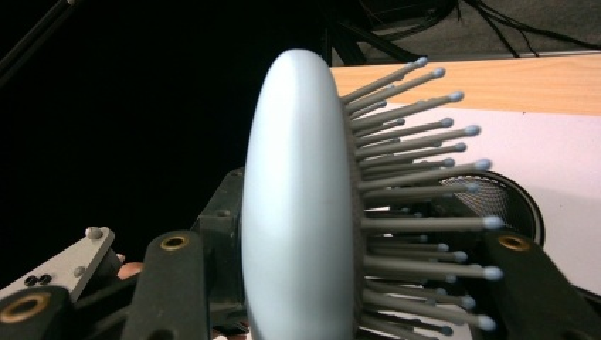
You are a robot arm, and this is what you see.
The distance between the camera and the strainer at pixel <505, 199> comes out to 210 millimeters.
Seen from the camera, the spot at pixel <316, 166> lies at a depth of 63 millimeters.
The camera depth at the spot at pixel <23, 60> is 783 millimeters.
